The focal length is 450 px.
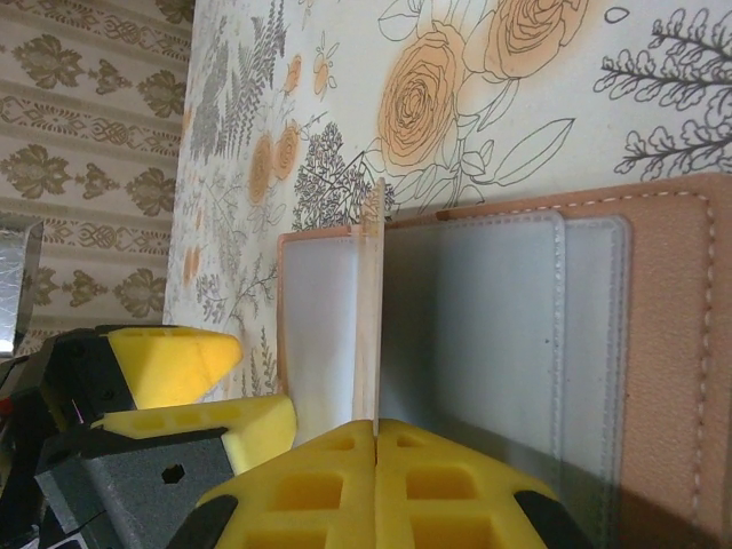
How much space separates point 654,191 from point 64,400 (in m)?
0.21

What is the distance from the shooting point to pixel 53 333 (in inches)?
21.85

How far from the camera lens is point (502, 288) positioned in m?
0.10

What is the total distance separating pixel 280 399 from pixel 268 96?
175 millimetres

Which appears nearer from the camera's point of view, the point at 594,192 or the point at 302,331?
the point at 594,192

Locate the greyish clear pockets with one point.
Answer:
[480, 310]

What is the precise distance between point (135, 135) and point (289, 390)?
1.867 ft

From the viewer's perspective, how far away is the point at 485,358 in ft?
0.32

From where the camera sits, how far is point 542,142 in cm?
9.0

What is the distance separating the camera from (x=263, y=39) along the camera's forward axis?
0.28 metres

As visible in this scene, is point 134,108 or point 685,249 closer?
point 685,249

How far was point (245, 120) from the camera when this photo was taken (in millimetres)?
295

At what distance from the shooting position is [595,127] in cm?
8.0

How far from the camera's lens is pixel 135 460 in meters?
0.12

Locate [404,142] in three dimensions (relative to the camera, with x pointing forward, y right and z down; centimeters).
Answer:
(13.2, 1.0, -3.9)

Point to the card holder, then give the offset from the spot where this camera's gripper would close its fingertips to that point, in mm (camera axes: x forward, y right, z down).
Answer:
(669,344), offset (-27, 44, -25)

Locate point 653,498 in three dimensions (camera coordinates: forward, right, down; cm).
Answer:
(6.6, 4.3, 3.4)

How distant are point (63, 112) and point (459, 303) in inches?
25.82

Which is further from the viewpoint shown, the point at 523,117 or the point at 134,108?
the point at 134,108
